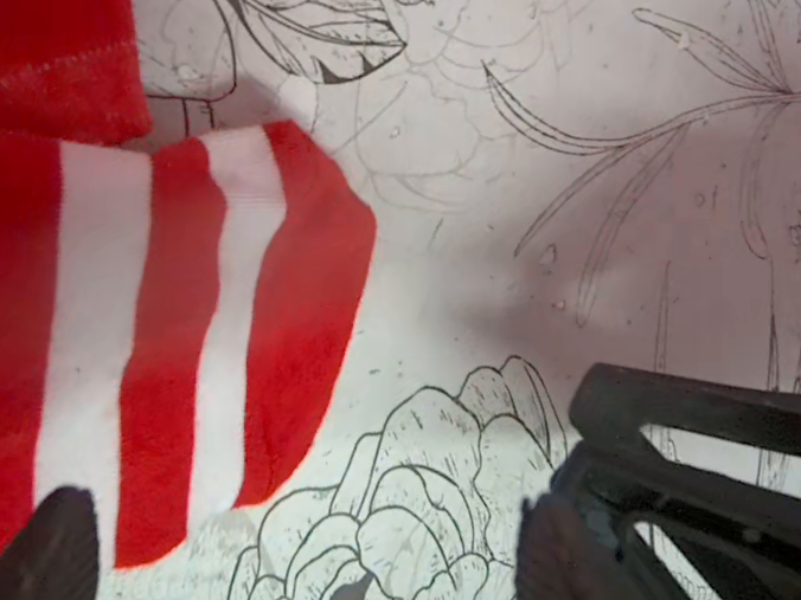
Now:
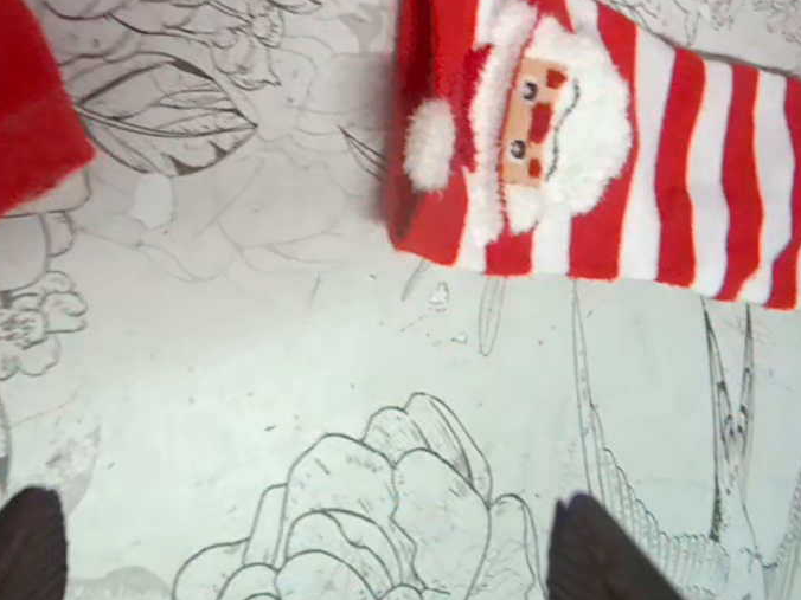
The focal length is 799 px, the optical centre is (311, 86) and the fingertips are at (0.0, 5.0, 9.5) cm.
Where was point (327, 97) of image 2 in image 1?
[475, 28]
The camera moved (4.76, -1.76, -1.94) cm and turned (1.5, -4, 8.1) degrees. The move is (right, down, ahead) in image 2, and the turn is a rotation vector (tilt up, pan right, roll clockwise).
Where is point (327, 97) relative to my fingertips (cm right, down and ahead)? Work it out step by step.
Match in image 1: (475, 28)
Lens distortion: small
With the camera's turn undone = (475, 28) rotated by (-1.5, 4, -8.1) degrees = (525, 21)
Shift in x = 525 − 327 = 198 px
Pixels from centre = 525 − 311 = 214 px
Depth = (focal length × move right − pixels from centre × move ahead) / shift = (799 × 4.76 − 214 × (-1.94)) / 198 = (3803.24 − (-415.16)) / 198 = 4218.4 / 198 = 21.3 cm
Right of the camera = (x − centre x) × depth / focal length = (327 − 311) × 21.3 / 799 = 0.4 cm
Down from the camera = (y − centre y) × depth / focal length = (97 − 86) × 21.3 / 799 = 0.3 cm
Offset = (right, down, depth) − fingertips = (0.4, 0.3, 21.3) − (0.0, 5.0, 9.5) = (0.4, -4.7, 11.8) cm
Would the fingertips close on that exact spot? no
